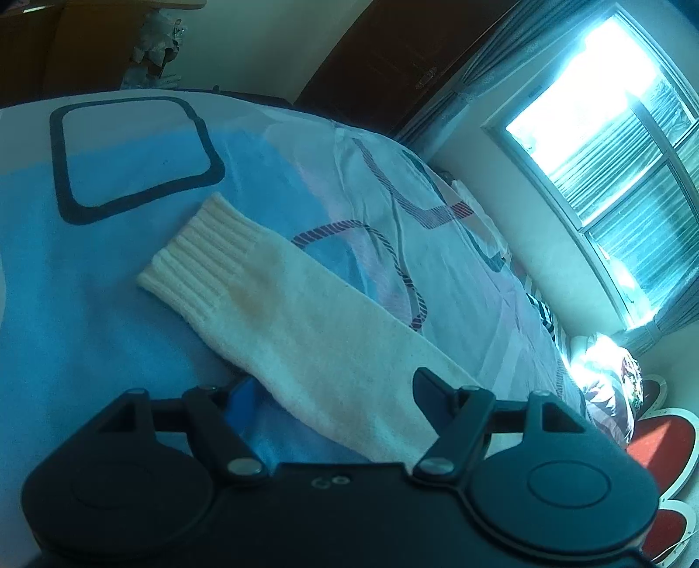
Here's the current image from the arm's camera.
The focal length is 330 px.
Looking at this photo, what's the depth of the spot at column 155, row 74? 118 cm.
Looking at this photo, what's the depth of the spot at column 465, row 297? 34 cm.
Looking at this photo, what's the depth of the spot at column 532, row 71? 133 cm.
